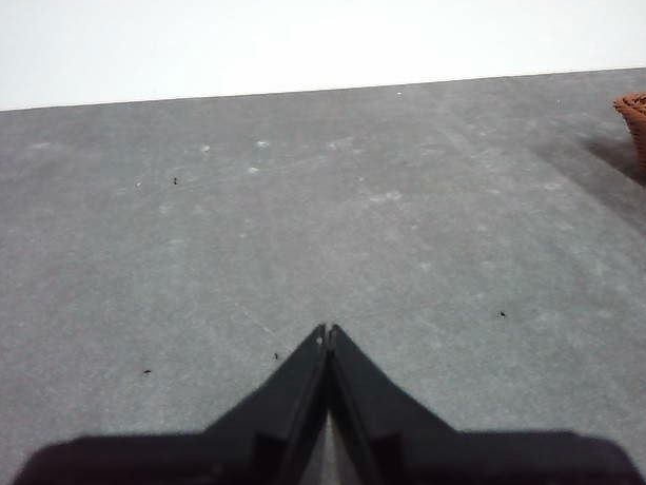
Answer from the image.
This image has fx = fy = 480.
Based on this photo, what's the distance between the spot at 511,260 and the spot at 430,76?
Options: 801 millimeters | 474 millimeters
474 millimeters
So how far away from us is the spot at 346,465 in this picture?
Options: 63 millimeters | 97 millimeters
97 millimeters
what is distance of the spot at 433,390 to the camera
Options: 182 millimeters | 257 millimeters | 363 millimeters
257 millimeters
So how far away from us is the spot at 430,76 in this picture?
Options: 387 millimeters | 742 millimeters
742 millimeters
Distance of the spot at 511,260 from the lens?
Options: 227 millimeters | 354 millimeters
354 millimeters
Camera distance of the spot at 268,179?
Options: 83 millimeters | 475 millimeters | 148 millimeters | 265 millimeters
475 millimeters
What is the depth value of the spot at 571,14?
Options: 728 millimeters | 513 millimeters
728 millimeters
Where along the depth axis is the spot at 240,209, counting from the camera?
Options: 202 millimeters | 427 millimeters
427 millimeters
